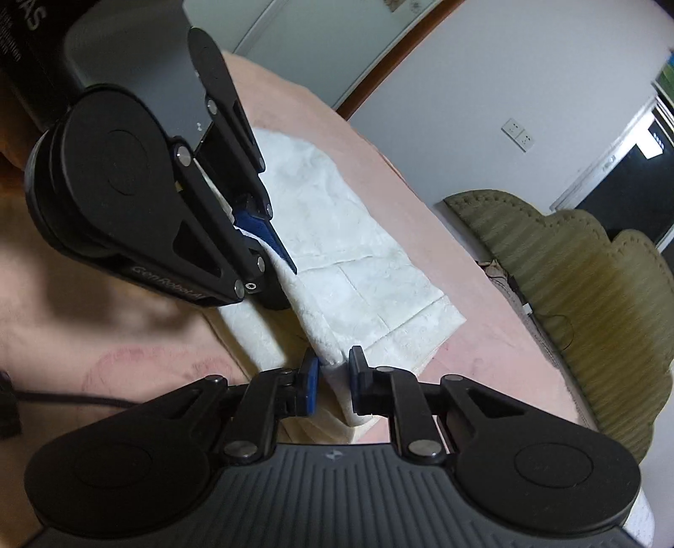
The segment joining the surface at (367, 93) and the surface at (116, 407) has a length of 188.1 centimetres.
From the viewpoint of this photo, the surface at (518, 339) is 60.6 centimetres away.
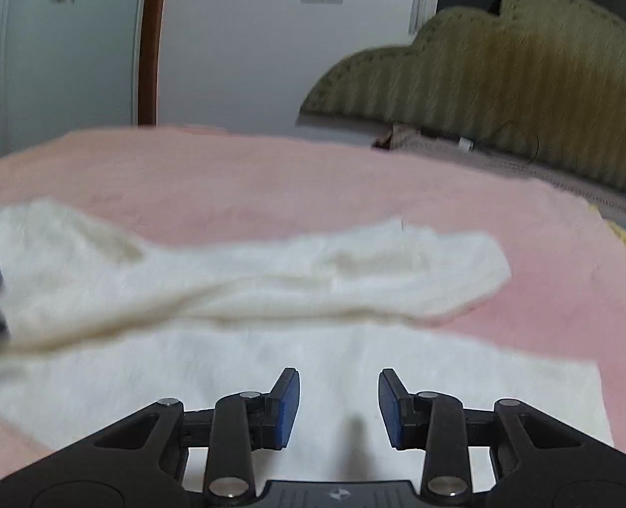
The segment joining the surface at (59, 250) and the surface at (91, 357) has a length of 13.6 centimetres.
From the viewpoint of this photo, the surface at (552, 65) is 113.2 centimetres away.
